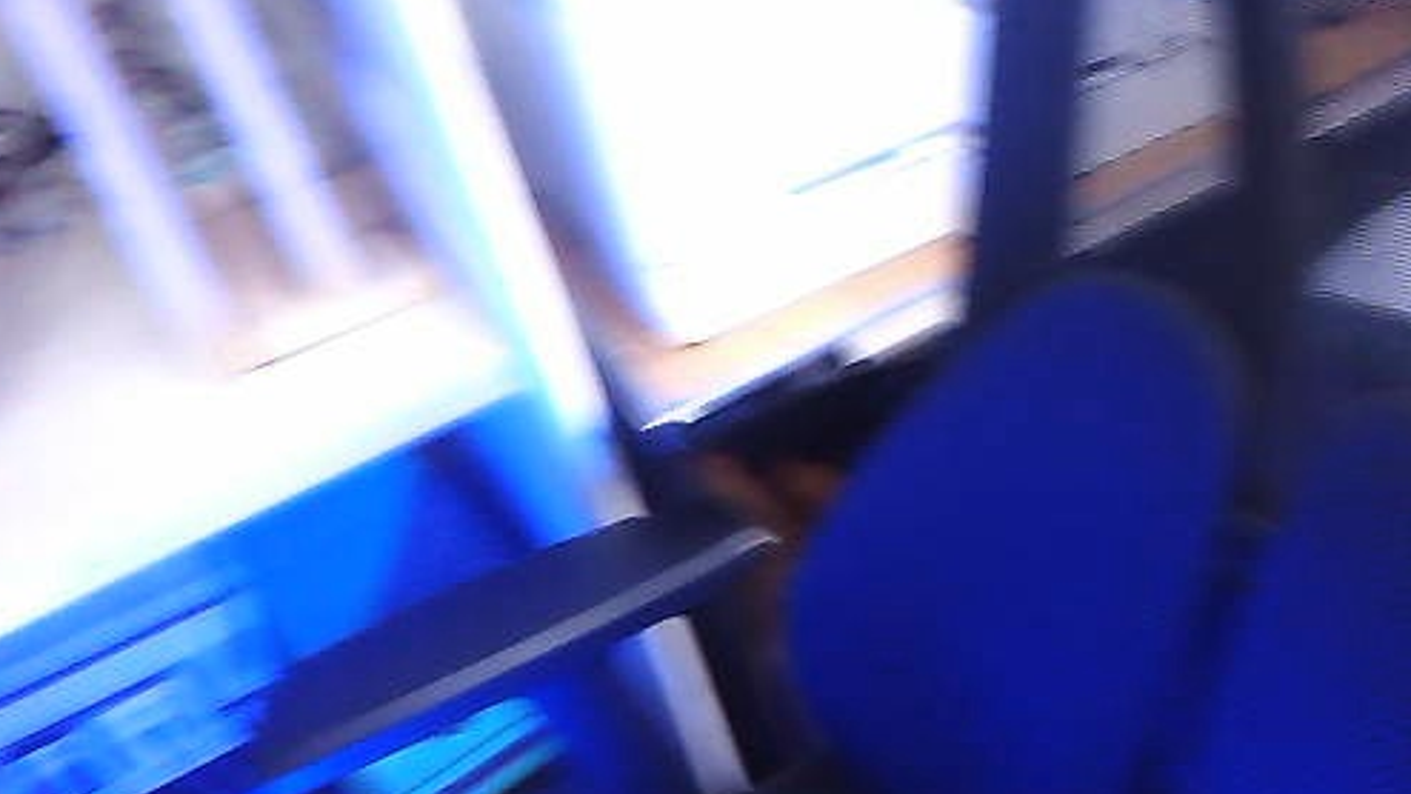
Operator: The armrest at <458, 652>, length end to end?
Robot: 250 mm.
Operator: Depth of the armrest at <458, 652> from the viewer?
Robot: 632 mm.
